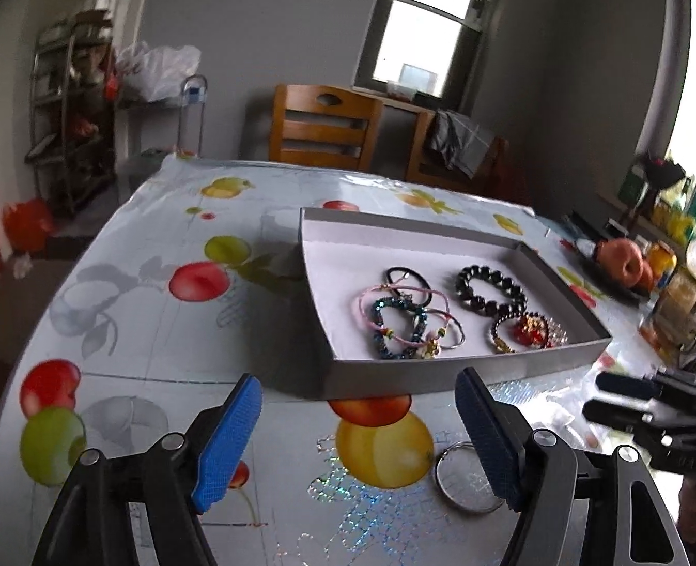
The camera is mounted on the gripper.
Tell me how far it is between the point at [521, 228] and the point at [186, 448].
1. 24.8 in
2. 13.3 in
1
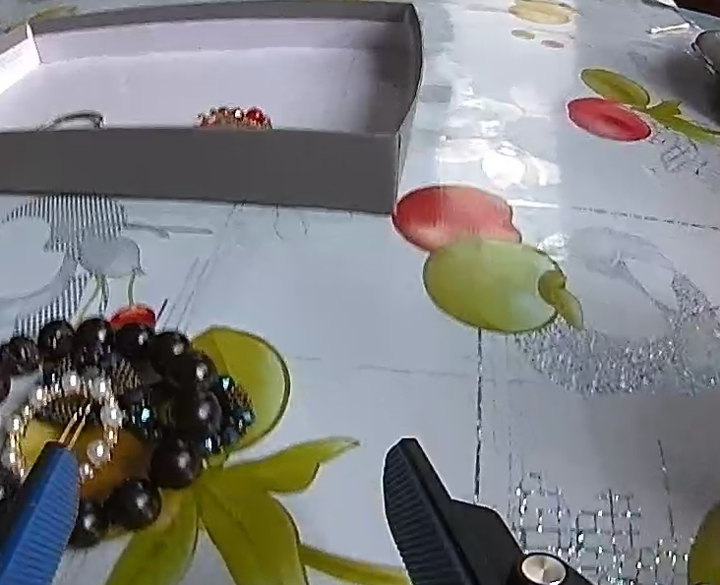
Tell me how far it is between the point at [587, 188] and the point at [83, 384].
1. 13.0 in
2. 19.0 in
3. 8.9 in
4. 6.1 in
3
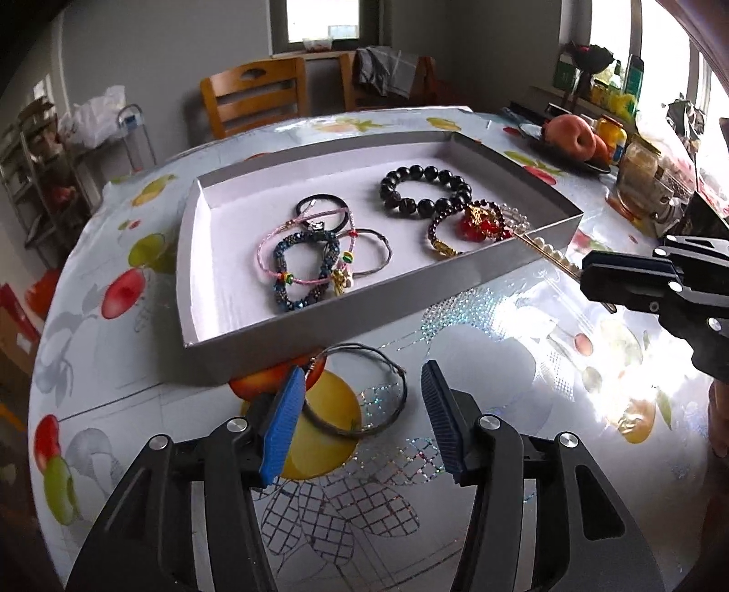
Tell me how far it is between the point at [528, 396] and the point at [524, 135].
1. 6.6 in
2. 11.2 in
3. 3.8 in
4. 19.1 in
4
